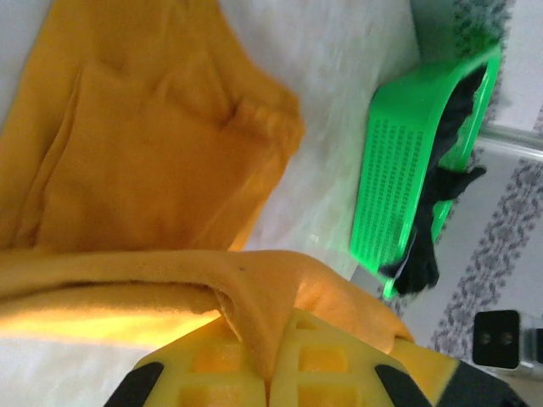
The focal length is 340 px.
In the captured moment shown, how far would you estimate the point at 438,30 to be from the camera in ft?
1.56

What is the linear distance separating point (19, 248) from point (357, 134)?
390 millimetres

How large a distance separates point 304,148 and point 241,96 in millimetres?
122

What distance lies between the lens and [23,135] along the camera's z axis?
164mm

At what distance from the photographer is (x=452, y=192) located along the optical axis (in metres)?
0.60

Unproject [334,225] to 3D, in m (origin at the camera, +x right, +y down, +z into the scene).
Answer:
(0.104, 0.030, 0.507)

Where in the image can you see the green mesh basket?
(408,170)

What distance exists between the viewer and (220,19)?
22.3cm

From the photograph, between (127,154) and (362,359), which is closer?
(362,359)

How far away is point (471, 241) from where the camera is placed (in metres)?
0.66

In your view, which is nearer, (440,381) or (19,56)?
(19,56)

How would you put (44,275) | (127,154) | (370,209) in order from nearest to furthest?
(44,275) < (127,154) < (370,209)

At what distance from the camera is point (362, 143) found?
1.544 feet

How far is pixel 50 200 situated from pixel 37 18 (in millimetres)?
91

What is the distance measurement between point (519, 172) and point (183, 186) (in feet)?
2.28

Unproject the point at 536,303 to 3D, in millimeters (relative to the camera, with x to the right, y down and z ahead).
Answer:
(483, 173, 589)

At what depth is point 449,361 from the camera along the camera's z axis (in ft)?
0.62

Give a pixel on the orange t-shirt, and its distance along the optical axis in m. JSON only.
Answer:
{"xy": [143, 153], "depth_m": 0.217}

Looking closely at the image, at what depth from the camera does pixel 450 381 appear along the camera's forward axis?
185 mm
